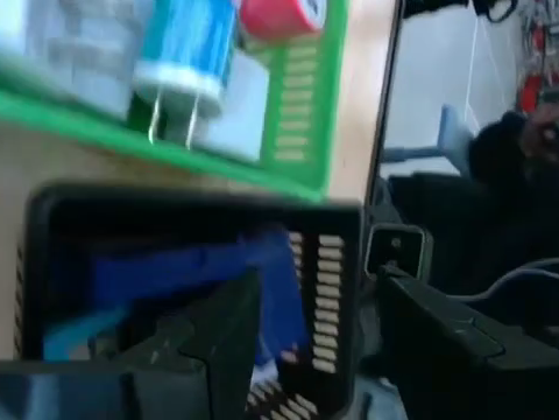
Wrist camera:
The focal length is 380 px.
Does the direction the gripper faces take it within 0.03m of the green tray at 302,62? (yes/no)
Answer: no
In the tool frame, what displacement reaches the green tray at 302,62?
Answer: left by 0.003m / up by 0.062m / forward by 0.092m
